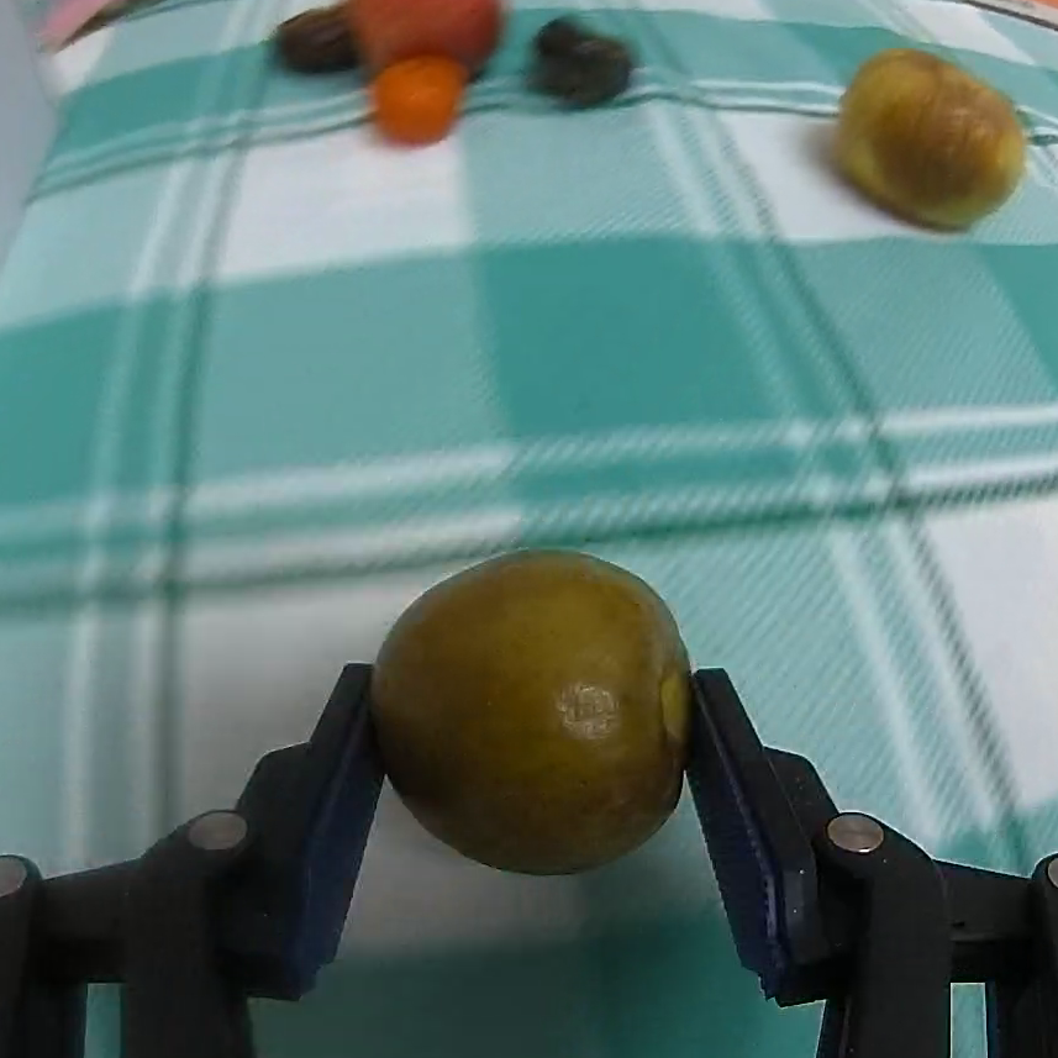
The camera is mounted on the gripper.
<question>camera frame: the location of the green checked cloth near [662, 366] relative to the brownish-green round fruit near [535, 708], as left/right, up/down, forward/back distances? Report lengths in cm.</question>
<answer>3.3 cm to the right, 5.8 cm up and 10.0 cm forward</answer>
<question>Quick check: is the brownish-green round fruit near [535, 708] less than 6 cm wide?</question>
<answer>yes</answer>
